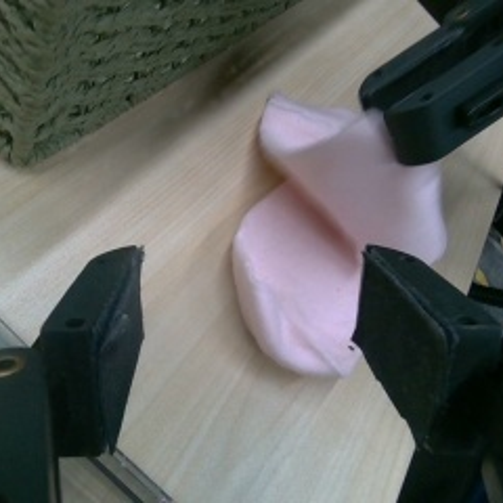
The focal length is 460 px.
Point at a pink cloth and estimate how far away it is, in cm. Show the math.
Position in the image: (342, 156)
Edges: (309, 375), (369, 113)
Apparent size = sqrt((369 - 309)**2 + (375 - 113)**2) = 269 px
Physical size ~ 10.0 cm
Distance from the camera = focal length * physical size / apparent size = 460 * 10.0 / 269 = 17.1 cm
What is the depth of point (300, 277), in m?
0.207
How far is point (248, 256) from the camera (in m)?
0.187
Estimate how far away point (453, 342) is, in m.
0.068
